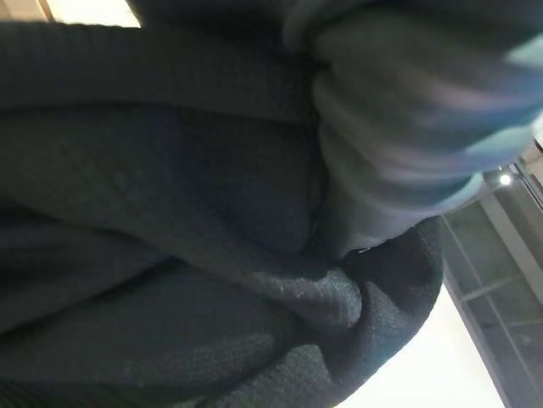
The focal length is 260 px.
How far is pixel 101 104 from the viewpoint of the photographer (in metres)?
0.072

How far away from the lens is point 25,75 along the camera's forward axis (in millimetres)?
62

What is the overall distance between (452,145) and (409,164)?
13 mm

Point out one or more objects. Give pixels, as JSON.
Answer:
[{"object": "cloth", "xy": [212, 255]}]

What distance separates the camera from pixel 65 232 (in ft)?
0.230

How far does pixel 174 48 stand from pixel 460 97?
7.1 cm

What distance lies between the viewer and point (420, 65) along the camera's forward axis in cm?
6.5

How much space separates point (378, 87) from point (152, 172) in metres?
0.068

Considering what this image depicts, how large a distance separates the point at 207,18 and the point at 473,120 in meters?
0.072

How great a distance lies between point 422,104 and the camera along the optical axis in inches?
2.79

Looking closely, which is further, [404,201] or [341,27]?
[404,201]

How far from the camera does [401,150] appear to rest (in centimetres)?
7.6

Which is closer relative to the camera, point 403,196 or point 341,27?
point 341,27

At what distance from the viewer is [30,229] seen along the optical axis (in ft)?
0.223

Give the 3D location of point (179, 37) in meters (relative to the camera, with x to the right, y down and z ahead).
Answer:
(-0.025, -0.046, 0.069)

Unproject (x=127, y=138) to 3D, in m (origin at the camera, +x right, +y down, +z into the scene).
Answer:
(-0.039, -0.021, 0.071)

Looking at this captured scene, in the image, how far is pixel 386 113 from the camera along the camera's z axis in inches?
3.03
